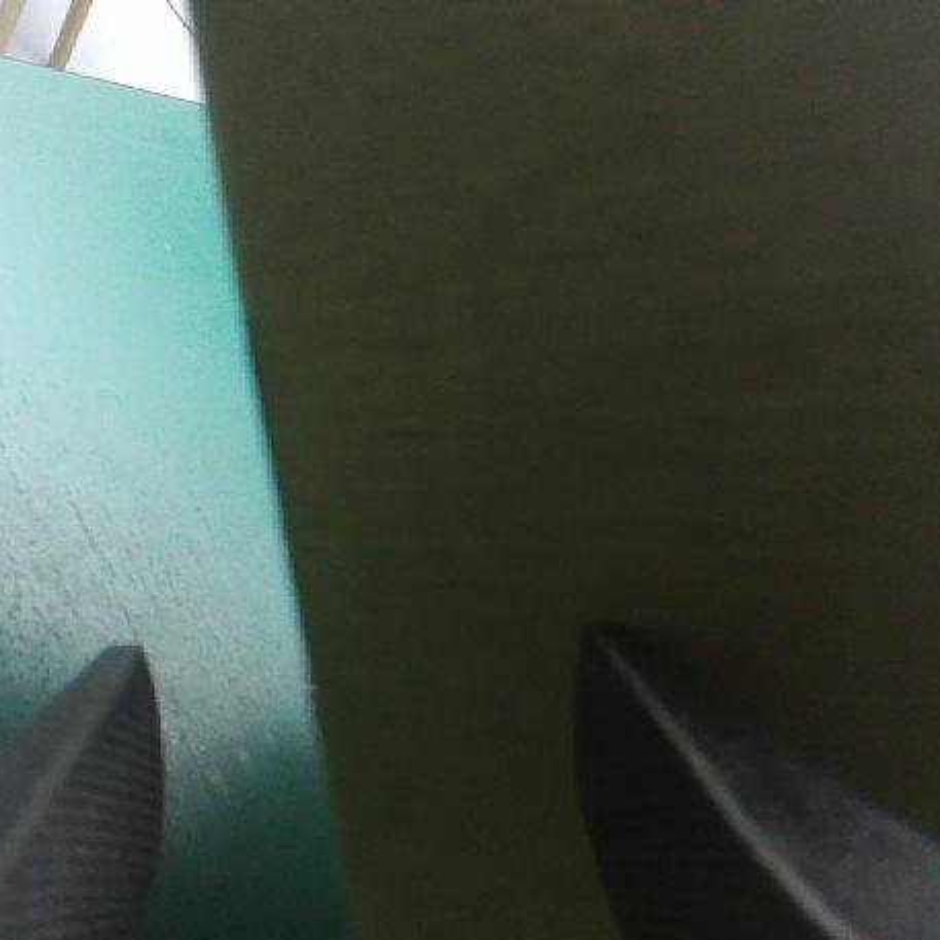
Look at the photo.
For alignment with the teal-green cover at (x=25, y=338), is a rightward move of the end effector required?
nope
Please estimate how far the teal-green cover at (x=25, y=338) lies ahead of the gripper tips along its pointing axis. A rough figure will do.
approximately 39 cm
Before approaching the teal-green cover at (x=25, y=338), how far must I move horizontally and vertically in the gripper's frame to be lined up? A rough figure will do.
left 16 cm, down 6 cm
